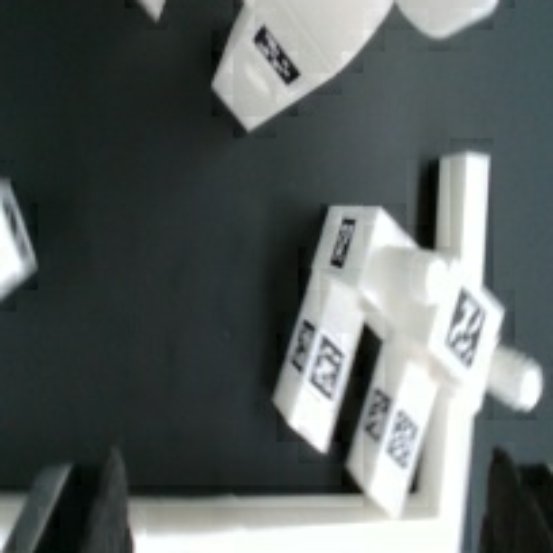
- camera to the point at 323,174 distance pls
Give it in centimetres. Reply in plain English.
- Looking through the camera, the point at 323,174 is about 31.1 centimetres away.
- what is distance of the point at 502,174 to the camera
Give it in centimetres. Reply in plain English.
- The camera sees the point at 502,174 at a depth of 35.6 centimetres.
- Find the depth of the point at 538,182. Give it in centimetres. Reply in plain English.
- Along the camera's viewing axis, the point at 538,182 is 36.8 centimetres out.
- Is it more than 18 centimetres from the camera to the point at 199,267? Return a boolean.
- True
